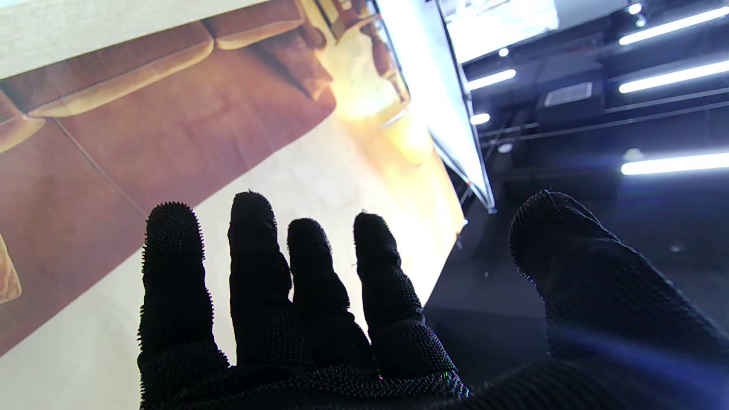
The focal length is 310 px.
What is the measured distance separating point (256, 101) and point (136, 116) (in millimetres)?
274

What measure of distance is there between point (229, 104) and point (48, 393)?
69.4cm

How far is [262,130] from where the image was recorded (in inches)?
32.89

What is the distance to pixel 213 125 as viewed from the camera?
2.478 feet

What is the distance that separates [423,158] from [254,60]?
0.747 meters

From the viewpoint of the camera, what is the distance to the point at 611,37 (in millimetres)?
2868

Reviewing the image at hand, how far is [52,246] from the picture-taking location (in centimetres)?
58.0

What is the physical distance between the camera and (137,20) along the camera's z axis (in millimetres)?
451

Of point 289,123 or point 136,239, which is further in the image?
point 289,123

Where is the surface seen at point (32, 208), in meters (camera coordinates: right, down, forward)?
(-0.588, 0.002, 0.560)

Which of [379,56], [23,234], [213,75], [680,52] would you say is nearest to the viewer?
[23,234]

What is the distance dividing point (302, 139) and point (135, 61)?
42.4 centimetres

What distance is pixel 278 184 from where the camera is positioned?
884 millimetres

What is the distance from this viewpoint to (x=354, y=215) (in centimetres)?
106.2

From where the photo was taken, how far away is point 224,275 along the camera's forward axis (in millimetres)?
800

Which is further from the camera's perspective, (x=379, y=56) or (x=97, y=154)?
(x=379, y=56)

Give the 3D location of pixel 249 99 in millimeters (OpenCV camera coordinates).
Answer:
(-269, -277, 804)

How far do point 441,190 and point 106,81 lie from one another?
3.822 feet

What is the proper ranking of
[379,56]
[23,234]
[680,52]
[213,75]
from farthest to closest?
[680,52] > [379,56] > [213,75] > [23,234]

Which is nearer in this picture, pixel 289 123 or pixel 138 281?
pixel 138 281

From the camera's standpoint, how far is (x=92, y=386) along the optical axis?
61.9cm

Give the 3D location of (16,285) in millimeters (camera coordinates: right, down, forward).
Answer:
(-607, 141, 549)

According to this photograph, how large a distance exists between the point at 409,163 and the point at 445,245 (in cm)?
40.1
